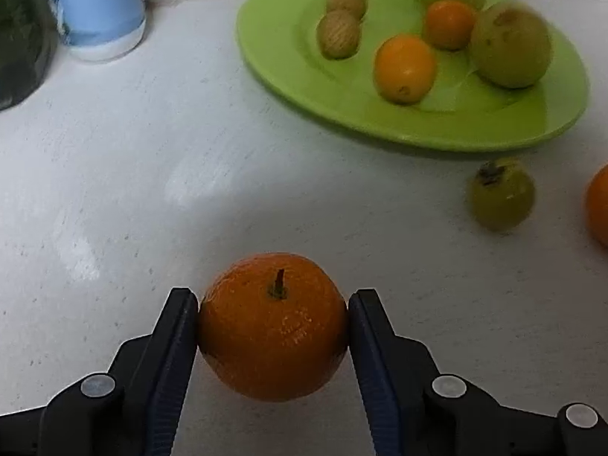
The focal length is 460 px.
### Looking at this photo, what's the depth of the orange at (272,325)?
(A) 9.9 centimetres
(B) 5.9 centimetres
(A)

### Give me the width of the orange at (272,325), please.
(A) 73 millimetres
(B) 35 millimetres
(B)

